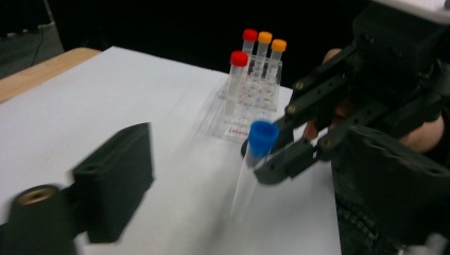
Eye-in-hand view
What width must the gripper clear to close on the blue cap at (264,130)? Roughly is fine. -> 15 millimeters
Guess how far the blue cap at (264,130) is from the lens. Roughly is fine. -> 145 millimeters
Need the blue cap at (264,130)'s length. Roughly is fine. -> 22 millimeters
